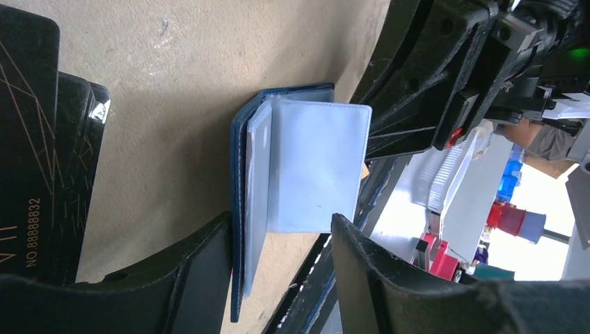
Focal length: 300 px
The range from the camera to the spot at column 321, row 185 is 18.0 cm.
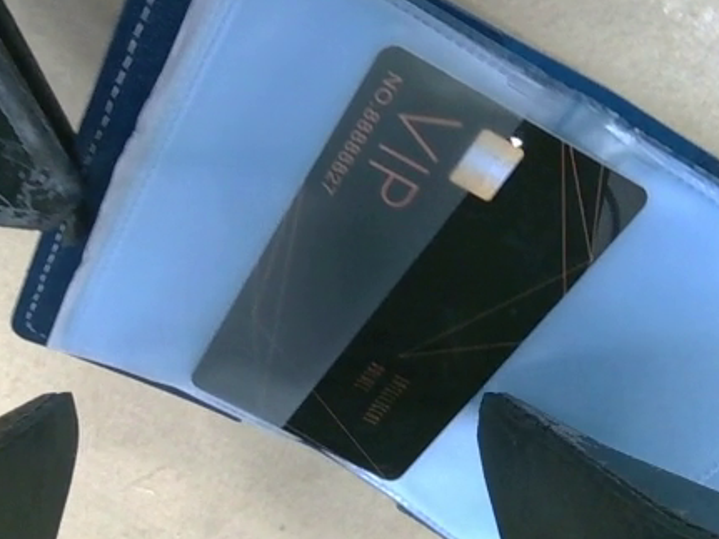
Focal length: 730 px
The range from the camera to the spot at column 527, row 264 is 13.7 cm.
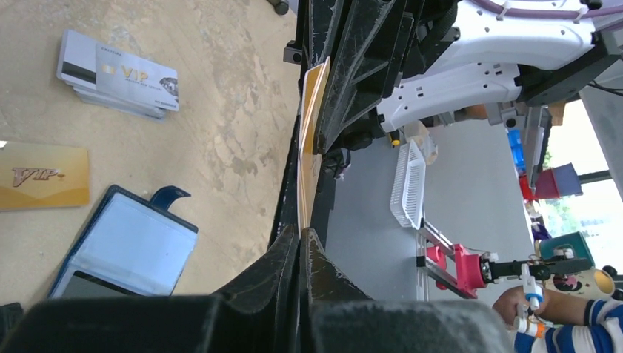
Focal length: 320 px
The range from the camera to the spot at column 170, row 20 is 42.0 cm.
